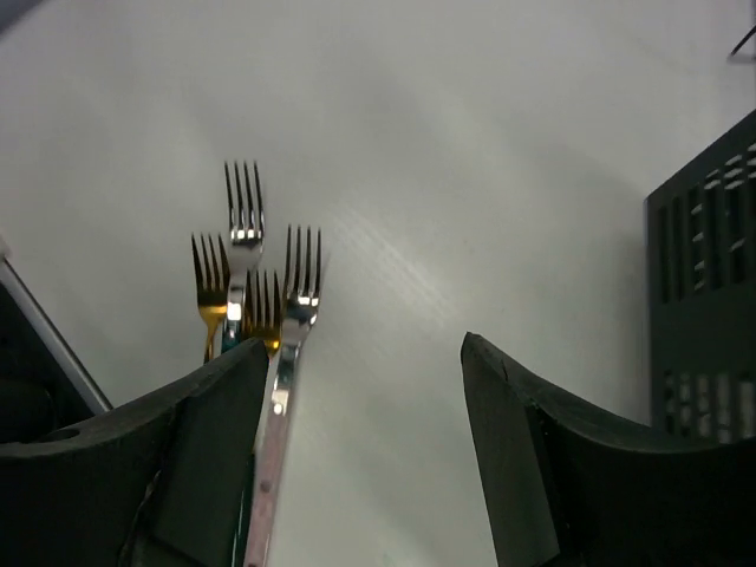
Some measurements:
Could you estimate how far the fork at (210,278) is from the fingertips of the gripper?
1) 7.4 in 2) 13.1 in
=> 1
